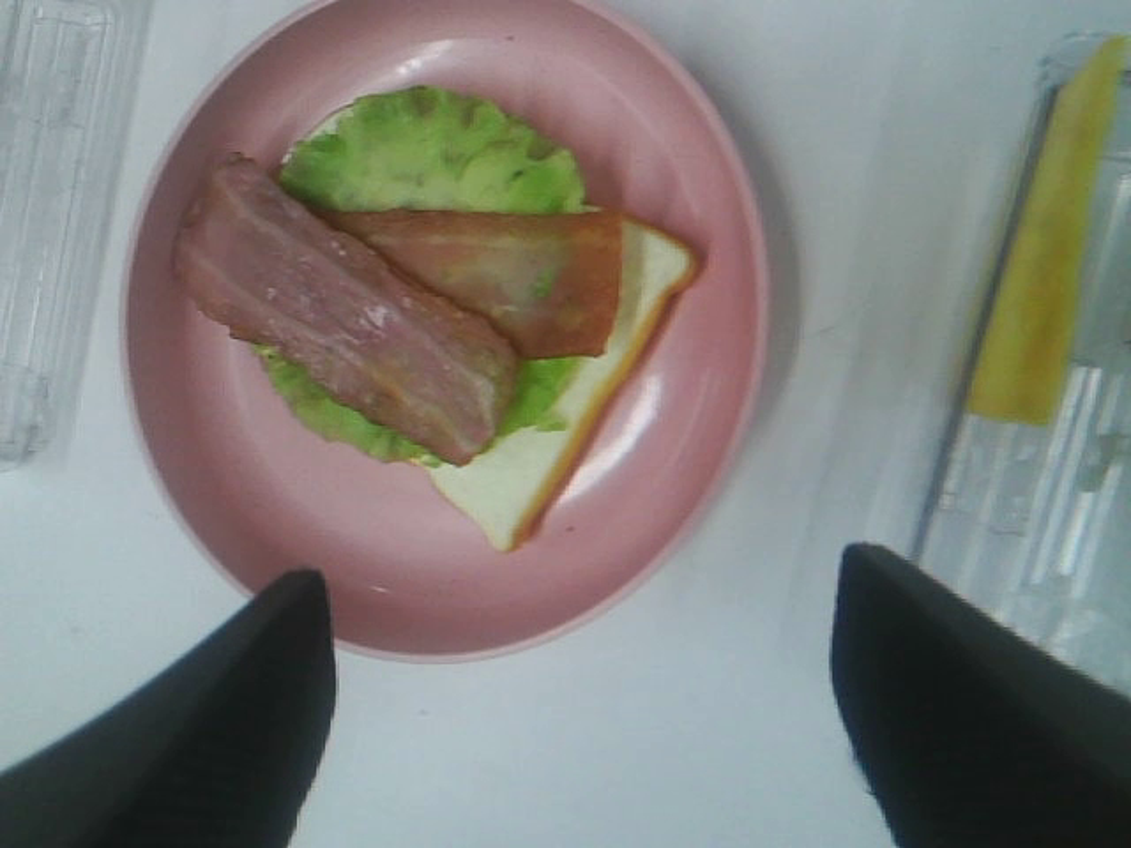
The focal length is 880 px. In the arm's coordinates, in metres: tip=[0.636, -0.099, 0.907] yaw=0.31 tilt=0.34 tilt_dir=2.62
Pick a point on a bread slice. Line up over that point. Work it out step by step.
Bread slice: at (504, 490)
Where the gripper would land: (669, 435)
Error right in the picture ≈ -0.049 m
Error up in the picture ≈ -0.017 m
Picture right, in the arm's axes = (cos(yaw), sin(yaw)) = (cos(0.31), sin(0.31)) = (0.952, 0.305)
Picture up, in the arm's axes = (-sin(yaw), cos(yaw)) = (-0.305, 0.952)
Move = error right × picture right + error up × picture up = -0.049 × (0.952, 0.305) + (-0.017) × (-0.305, 0.952) = (-0.041, -0.031) m
New position = tip + move = (0.636, -0.099) + (-0.041, -0.031) = (0.595, -0.130) m
Length of the move = √((-0.041)² + (-0.031)²) = 0.051 m
Lined up already (within 0.02 m)? 0.051 ≥ 0.02, so no
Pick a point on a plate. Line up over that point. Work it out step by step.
Plate: at (273, 499)
Where the gripper would land: (669, 435)
Error right in the picture ≈ -0.136 m
Error up in the picture ≈ -0.028 m
Picture right, in the arm's axes = (cos(yaw), sin(yaw)) = (cos(0.31), sin(0.31)) = (0.952, 0.305)
Picture up, in the arm's axes = (-sin(yaw), cos(yaw)) = (-0.305, 0.952)
Move = error right × picture right + error up × picture up = -0.136 × (0.952, 0.305) + (-0.028) × (-0.305, 0.952) = (-0.121, -0.068) m
New position = tip + move = (0.636, -0.099) + (-0.121, -0.068) = (0.515, -0.167) m
Length of the move = √((-0.121)² + (-0.068)²) = 0.139 m
Lined up already (within 0.02 m)? 0.139 ≥ 0.02, so no
